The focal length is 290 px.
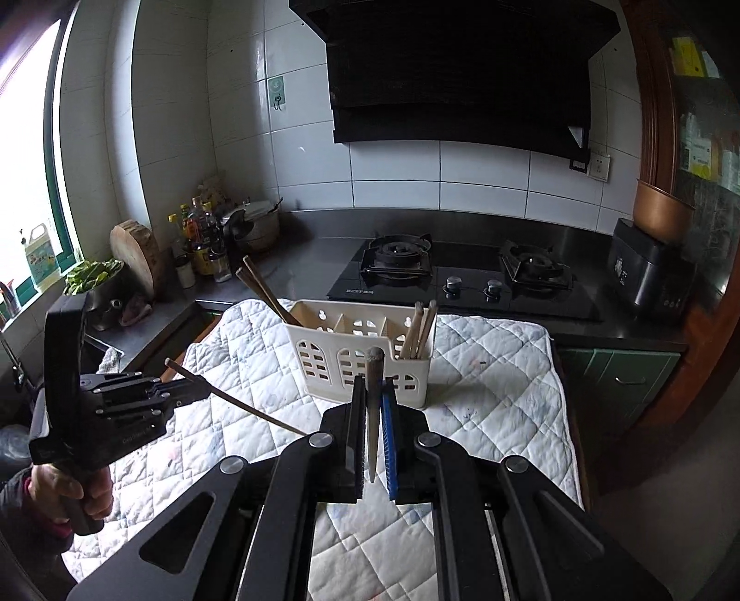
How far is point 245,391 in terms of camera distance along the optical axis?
1.477 ft

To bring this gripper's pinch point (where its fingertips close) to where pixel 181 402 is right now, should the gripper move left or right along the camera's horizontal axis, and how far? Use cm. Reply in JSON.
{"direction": "left", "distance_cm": 15.6}

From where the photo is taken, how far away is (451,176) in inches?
35.79

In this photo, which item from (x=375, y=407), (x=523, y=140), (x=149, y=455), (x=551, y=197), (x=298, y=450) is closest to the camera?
(x=298, y=450)

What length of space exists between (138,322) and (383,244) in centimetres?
86.0

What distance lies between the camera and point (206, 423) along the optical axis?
0.389 meters

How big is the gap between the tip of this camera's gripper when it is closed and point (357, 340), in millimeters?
211

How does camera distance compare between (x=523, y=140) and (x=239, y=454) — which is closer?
(x=239, y=454)

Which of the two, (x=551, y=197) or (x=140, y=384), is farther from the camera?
(x=551, y=197)

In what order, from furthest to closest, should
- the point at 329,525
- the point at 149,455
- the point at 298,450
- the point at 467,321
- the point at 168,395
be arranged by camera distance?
the point at 467,321 > the point at 149,455 > the point at 329,525 > the point at 168,395 > the point at 298,450

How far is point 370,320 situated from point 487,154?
0.825 metres

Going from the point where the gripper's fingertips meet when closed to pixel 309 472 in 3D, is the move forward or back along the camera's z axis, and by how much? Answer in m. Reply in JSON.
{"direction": "back", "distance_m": 0.064}

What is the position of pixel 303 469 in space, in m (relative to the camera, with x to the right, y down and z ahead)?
(-0.017, 0.041, 0.065)

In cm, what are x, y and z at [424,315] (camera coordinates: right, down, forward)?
(4.9, 0.0, 24.6)

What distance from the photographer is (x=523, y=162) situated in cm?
79.7

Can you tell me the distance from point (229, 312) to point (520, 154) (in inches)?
41.60

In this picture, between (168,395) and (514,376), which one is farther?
(514,376)

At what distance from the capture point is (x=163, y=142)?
0.737m

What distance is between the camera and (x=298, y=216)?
111.3 cm

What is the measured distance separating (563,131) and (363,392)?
3.470 ft

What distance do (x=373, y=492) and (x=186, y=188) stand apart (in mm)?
1241

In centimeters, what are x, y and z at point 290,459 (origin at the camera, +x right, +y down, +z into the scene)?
(-2.2, 4.0, 6.9)

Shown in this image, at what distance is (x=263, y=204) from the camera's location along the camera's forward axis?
100.0cm

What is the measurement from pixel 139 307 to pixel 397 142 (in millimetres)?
1071

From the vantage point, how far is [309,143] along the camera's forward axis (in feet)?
3.114

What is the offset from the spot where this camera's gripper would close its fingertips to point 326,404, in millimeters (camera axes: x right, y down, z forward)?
(-67, 104, 300)

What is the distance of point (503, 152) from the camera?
0.800 meters
